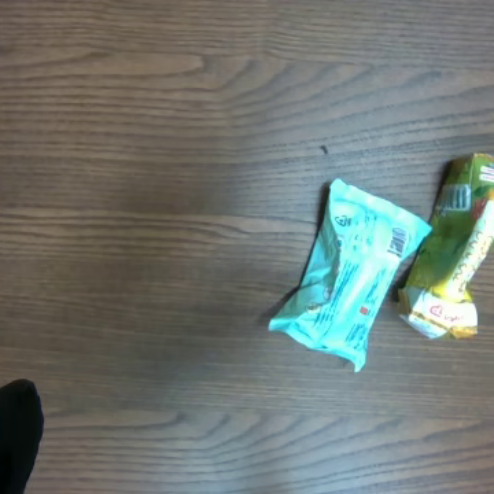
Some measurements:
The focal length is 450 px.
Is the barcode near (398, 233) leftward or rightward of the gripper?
right
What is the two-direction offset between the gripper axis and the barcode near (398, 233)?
Right by 3.8 inches; down by 2.5 inches.
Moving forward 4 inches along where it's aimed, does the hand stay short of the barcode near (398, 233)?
Yes.
